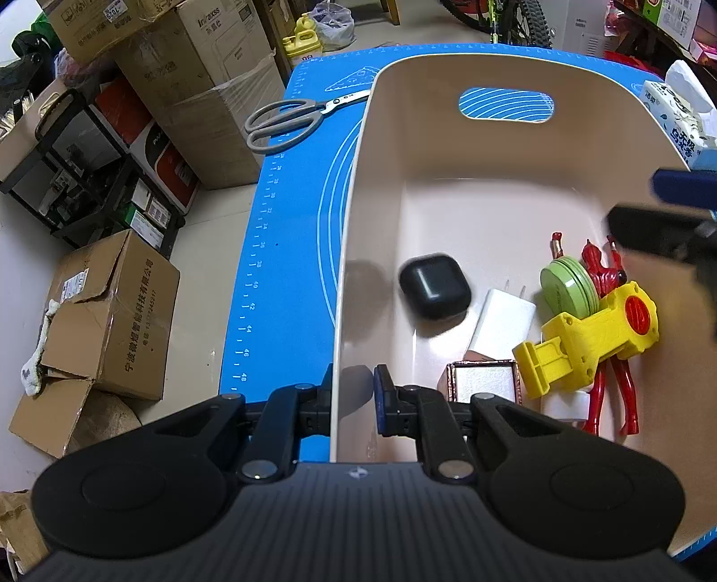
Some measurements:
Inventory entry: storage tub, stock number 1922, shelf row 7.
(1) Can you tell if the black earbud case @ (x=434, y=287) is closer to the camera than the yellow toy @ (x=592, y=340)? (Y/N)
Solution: N
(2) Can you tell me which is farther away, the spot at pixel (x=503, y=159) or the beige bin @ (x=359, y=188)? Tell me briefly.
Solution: That would be the spot at pixel (x=503, y=159).
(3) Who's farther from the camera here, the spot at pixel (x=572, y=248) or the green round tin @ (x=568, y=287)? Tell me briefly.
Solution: Farther: the spot at pixel (x=572, y=248)
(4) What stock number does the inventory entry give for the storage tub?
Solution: Stock number 1922
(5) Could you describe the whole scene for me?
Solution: A black gripper reaches over a beige plastic bin holding a few small items, including a white charger, a rounded black object, a yellow toy and a red figure. The bin sits on a blue mat with white markings, with a pair of scissors beside it. Cardboard boxes and a black shelf stand on the tiled floor behind.
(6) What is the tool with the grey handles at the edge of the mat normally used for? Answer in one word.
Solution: Cutting
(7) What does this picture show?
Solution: A robot-style gripper is positioned over a beige bin of small toys and household objects on a blue mat in a cluttered room.
